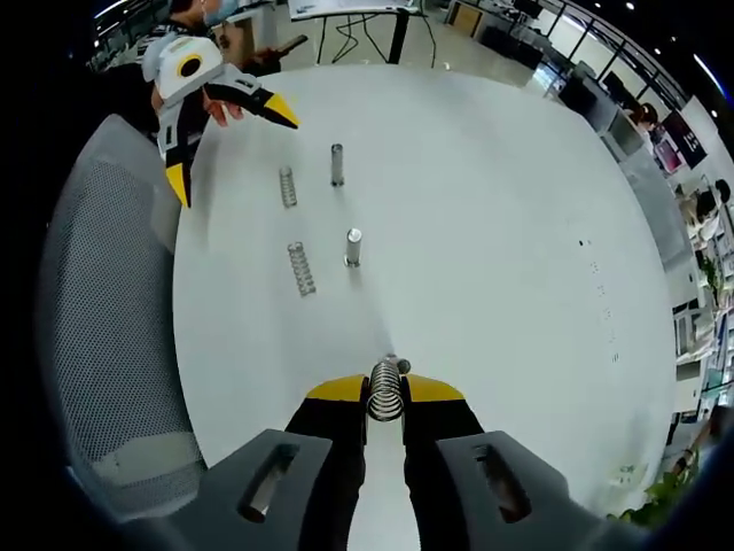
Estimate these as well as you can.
In this photo, of the spring @ (387, 392) and the point at (426, 69), the one closer to the camera is the spring @ (387, 392).
Measured from the camera, the farther of the point at (262, 237) and the point at (332, 139) is the point at (332, 139).
The camera sees the point at (387, 315) at a depth of 22.6 cm.
Comparing how far the point at (249, 110) and the point at (403, 70) are from the camera, the farther is the point at (403, 70).
Seen from the camera, the point at (415, 300) lies at a depth of 23.5 cm.
